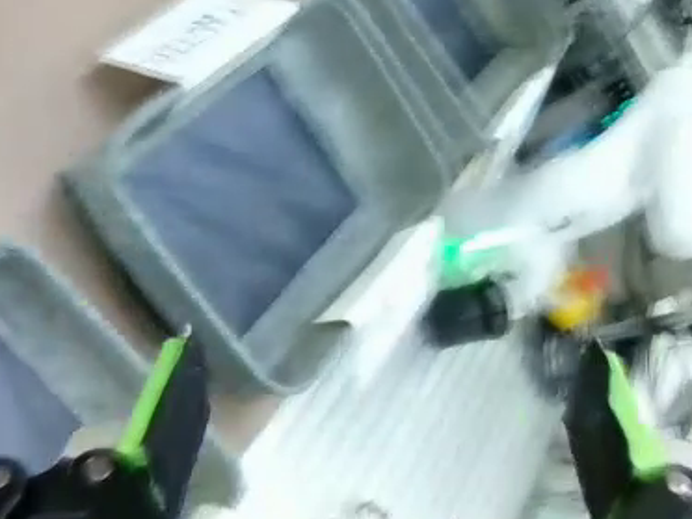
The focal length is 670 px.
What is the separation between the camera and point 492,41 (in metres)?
0.93

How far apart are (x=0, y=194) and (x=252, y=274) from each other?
0.21 m

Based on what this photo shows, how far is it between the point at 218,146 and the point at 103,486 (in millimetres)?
487

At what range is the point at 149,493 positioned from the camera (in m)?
0.10

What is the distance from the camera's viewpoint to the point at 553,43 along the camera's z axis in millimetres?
909

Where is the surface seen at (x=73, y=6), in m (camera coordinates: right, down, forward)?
(-0.221, -0.201, 0.484)

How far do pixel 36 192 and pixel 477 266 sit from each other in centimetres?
47.4

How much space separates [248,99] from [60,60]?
0.611ft

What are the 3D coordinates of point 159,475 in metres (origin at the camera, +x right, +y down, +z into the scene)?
(-0.032, 0.037, 0.108)

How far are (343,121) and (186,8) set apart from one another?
0.616 ft

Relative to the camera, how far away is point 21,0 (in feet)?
1.47

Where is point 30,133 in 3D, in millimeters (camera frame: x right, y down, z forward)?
(-226, -88, 438)

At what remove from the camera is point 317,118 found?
2.125 ft

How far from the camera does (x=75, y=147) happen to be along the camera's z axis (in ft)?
1.53

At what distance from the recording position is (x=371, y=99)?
63.3cm

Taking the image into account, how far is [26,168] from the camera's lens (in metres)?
0.43

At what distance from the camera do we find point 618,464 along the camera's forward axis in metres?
0.11
